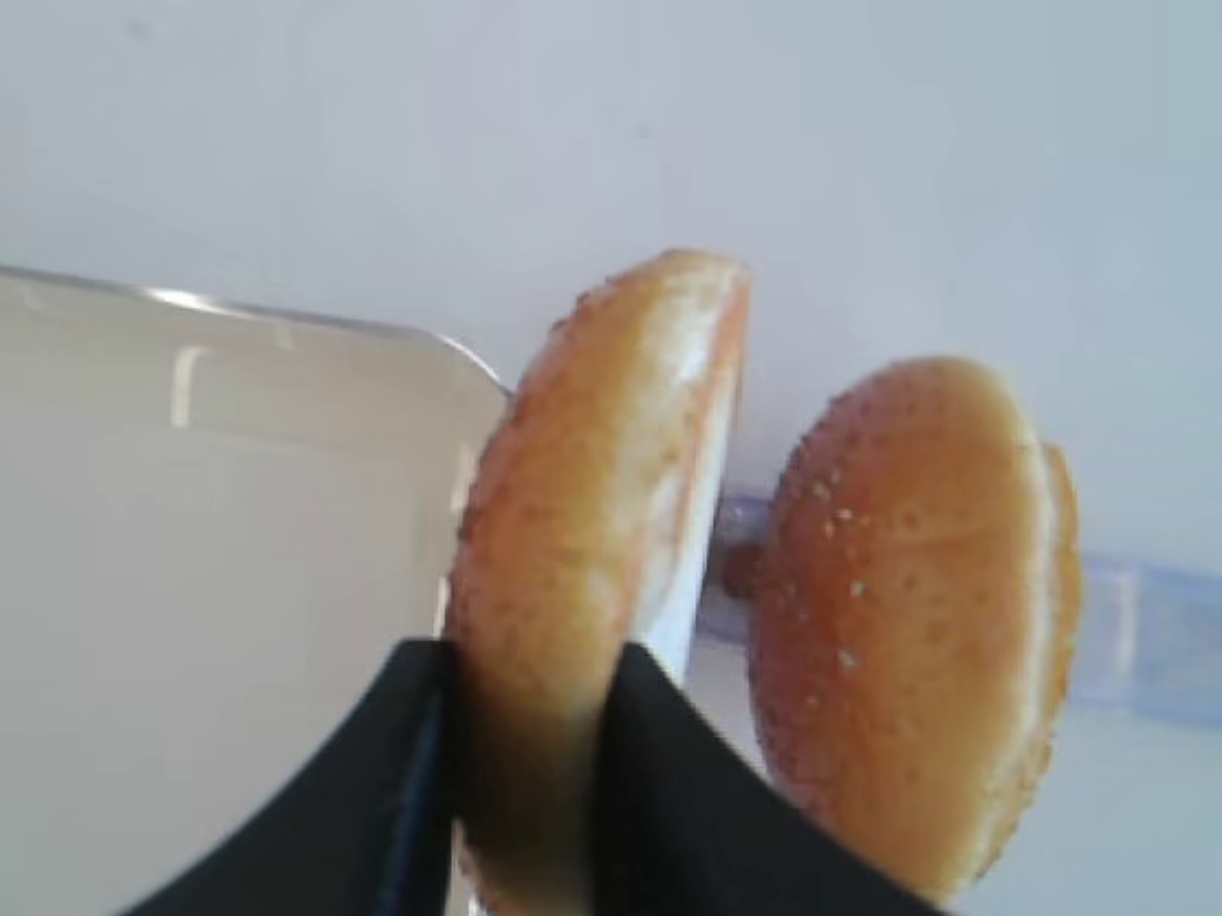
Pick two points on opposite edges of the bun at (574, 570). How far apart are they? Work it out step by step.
True size ≈ 7.9 cm
Edge pixels: (489, 912), (652, 260)
Size in pixels = sqrt((652 - 489)^2 + (912 - 260)^2) = 672 px
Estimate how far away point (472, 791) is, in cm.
11.8
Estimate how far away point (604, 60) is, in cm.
23.8
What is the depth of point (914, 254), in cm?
23.9
